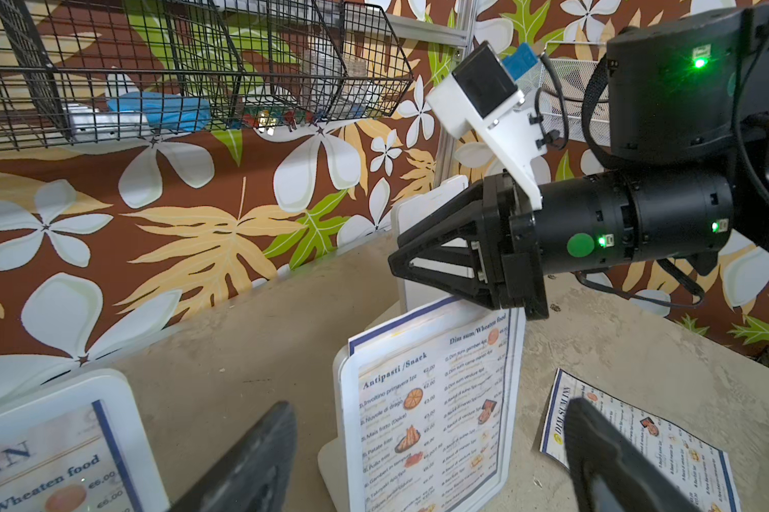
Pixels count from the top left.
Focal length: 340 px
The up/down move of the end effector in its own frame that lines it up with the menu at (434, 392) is 125 millimetres down.
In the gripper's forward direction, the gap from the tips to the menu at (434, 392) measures 108 millimetres.
